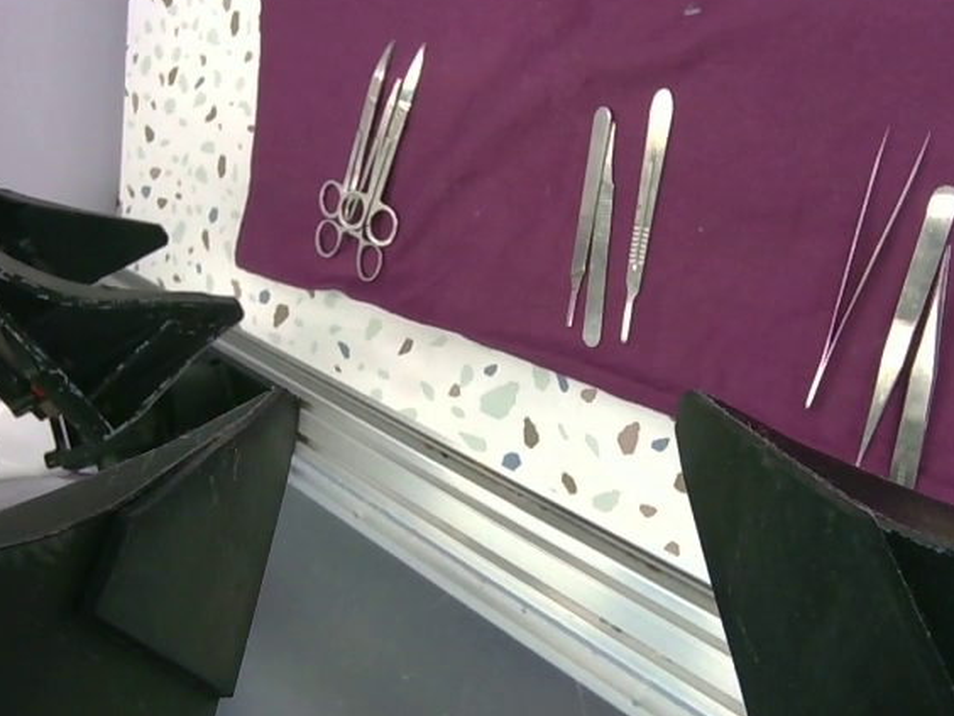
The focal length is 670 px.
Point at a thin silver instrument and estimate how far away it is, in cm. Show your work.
Position in the image: (658, 126)
Endpoints: (628, 338), (665, 88)
Apparent span = √((665 - 628)² + (338 - 88)²) = 253 px
Actual span ≈ 13.3 cm
Depth = focal length × actual span / apparent span = 670 × 13.3 / 253 = 35.2 cm
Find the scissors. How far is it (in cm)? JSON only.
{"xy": [359, 210], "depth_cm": 48.1}
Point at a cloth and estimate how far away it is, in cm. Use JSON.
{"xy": [805, 29], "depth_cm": 30.3}
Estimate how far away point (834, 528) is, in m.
0.082
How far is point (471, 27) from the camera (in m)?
0.410
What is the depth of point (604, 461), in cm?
39.3
